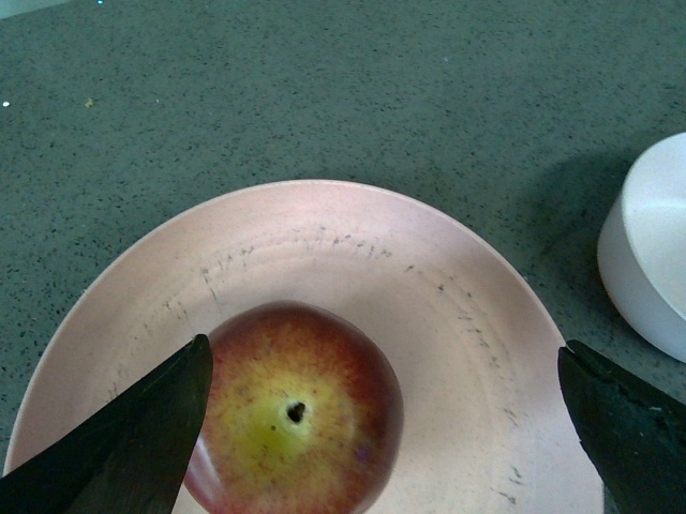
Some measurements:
the bowl near 649,214 along-axis offset from fingertips (metres): 0.134
the plate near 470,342 along-axis offset from fingertips (metres): 0.077
tool tip to the apple (metres): 0.036
the bowl near 649,214 horizontal side vs hand: right
